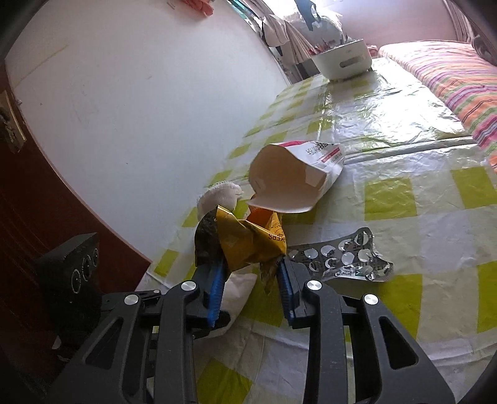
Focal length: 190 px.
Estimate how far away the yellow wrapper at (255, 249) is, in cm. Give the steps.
Real span: about 3.5 cm
Edge pixels: (221, 247), (286, 252)
Span in the image = sqrt((286 - 221)^2 + (252 - 247)^2) = 65 px
Distance = focal length * real span / span in the image = 190 * 3.5 / 65 = 10.2 cm
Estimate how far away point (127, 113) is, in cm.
48.4
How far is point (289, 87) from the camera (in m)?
0.811
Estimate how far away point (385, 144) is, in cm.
20.6
